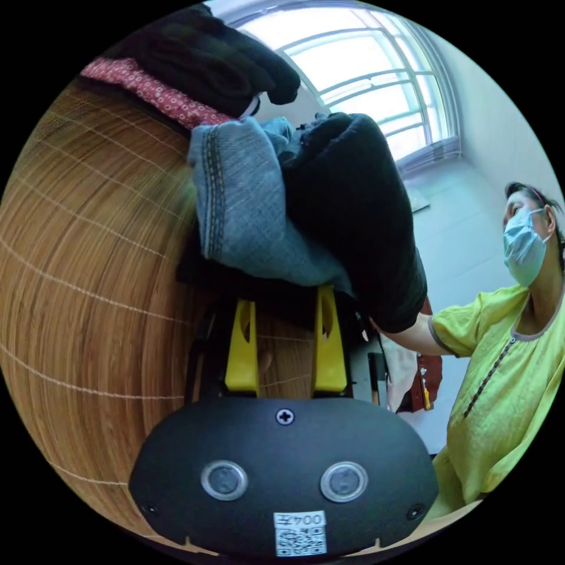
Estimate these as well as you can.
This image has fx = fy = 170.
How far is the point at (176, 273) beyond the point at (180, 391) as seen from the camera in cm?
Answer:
3.3 cm
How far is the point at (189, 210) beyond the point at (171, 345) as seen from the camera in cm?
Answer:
5.7 cm
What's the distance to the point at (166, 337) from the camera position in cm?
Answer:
9.8 cm
